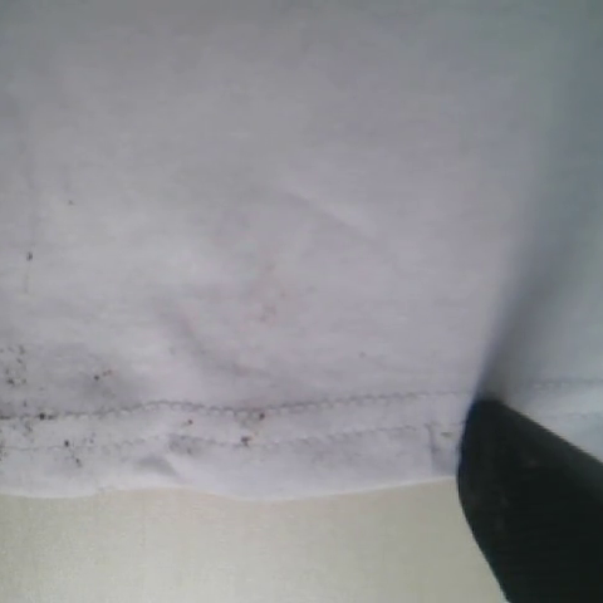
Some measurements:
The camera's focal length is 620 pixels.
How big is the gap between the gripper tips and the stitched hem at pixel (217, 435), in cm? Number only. 0.4
